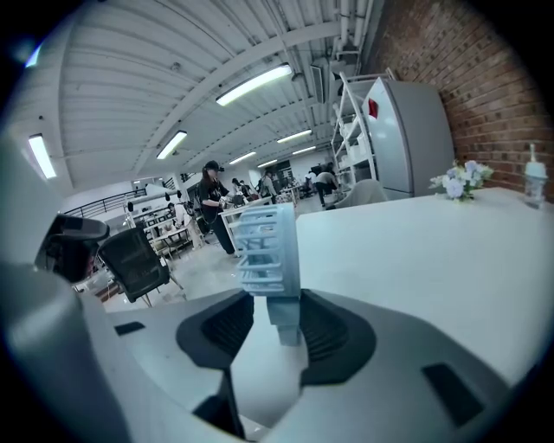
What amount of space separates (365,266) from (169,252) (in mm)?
4159

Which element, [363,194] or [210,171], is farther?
[210,171]

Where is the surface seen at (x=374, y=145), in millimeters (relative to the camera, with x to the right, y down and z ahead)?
(950, -760, 991)

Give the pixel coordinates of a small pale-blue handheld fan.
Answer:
[268, 247]

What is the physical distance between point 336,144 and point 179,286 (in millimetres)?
4912

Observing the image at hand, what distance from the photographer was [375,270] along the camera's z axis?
178mm

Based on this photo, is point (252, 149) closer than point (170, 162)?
No

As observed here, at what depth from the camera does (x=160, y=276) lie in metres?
0.936

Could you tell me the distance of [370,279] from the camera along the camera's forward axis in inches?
6.47

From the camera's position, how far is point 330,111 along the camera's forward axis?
10.754 feet

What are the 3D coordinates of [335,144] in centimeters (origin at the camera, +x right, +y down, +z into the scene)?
(175.3, -239.4, 339.0)

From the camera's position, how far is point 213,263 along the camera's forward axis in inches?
86.55

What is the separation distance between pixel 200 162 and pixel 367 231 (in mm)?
5706

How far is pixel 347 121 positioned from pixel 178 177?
5.458 m

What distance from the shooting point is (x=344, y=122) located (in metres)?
1.848

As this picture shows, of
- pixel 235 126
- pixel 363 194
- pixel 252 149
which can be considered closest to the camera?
pixel 363 194

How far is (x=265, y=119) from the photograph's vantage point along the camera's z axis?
3.162 m

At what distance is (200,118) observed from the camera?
2.227 meters
